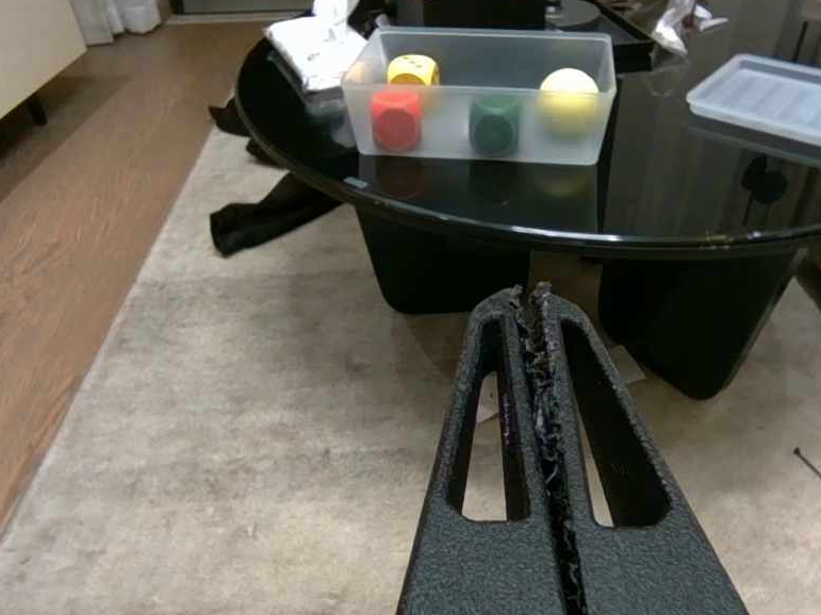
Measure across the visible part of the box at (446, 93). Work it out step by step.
True size ≈ 24.9 cm
Edges: (343, 89), (612, 100)
Size in pixels = √((612 − 343)² + (100 − 89)²) = 269 px
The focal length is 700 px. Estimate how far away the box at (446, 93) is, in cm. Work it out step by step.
Depth = focal length × true size / size in pixels = 700 × 24.9 / 269 = 64.8 cm
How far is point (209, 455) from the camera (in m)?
0.94
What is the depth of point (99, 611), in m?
0.77
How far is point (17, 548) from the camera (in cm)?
83.6
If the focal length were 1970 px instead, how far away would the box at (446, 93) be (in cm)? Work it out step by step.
Depth = focal length × true size / size in pixels = 1970 × 24.9 / 269 = 182.4 cm
